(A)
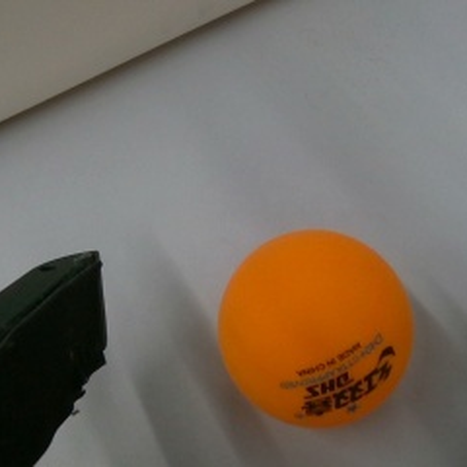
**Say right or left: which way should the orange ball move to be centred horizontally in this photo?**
left

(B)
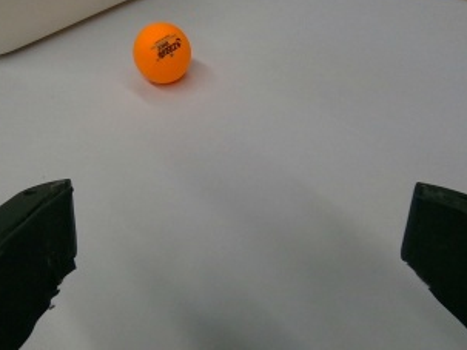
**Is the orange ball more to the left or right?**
left

